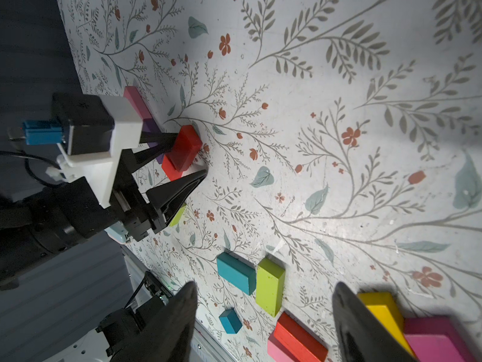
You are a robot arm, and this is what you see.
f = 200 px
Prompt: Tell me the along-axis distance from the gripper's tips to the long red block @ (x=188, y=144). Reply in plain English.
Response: In the pointing direction, the distance still to close between the jaws and the long red block @ (x=188, y=144) is 178 millimetres.

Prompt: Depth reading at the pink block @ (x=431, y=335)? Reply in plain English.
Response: The distance between the lens and the pink block @ (x=431, y=335) is 138 millimetres.

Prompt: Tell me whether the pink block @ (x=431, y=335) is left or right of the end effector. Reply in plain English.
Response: For alignment with the pink block @ (x=431, y=335), the direction of travel is right.

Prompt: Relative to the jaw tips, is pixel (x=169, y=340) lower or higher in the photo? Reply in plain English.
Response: In the photo, pixel (x=169, y=340) appears lower than the jaw tips.

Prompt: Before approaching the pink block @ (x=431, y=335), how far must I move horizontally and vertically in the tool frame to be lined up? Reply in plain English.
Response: In the end effector's frame, pointing the fingers straight at the pink block @ (x=431, y=335) calls for a shift of 111 millimetres right and 63 millimetres down.

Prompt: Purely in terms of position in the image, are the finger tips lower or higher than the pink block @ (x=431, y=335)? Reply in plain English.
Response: In the image, the finger tips appear higher than the pink block @ (x=431, y=335).

